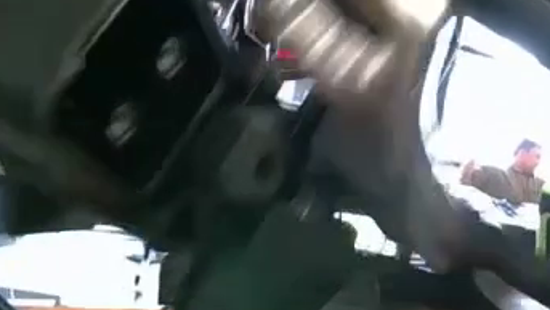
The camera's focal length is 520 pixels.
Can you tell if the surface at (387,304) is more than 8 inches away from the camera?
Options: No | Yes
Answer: No
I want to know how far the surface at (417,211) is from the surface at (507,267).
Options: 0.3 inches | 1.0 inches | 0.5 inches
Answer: 1.0 inches
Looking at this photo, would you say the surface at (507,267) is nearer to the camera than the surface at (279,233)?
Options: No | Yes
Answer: Yes
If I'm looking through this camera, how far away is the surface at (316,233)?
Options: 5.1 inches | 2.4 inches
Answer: 5.1 inches
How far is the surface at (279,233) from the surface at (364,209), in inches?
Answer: 0.9 inches
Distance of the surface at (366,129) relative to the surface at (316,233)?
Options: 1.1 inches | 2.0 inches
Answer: 1.1 inches
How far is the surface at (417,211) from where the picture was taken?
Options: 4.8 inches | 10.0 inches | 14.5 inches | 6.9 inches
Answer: 4.8 inches
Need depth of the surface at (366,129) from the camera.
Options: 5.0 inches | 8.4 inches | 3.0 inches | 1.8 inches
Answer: 5.0 inches
